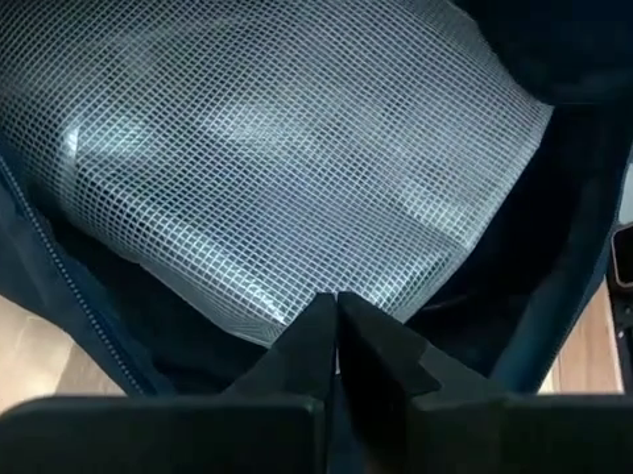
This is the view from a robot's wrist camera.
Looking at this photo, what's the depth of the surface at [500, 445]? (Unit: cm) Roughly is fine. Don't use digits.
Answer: four centimetres
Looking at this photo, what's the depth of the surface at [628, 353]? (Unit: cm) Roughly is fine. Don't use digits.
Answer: twenty-eight centimetres
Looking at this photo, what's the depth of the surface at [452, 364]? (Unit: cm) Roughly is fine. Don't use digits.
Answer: seven centimetres
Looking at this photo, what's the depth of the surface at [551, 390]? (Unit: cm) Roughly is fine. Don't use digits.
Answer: twenty-six centimetres
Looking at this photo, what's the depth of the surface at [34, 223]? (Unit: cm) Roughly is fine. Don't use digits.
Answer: eleven centimetres
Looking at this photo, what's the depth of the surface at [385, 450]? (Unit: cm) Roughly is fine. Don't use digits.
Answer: seven centimetres
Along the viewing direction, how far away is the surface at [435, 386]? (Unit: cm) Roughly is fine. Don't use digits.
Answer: six centimetres
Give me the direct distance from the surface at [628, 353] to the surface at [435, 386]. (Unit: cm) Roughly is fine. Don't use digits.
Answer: twenty-nine centimetres
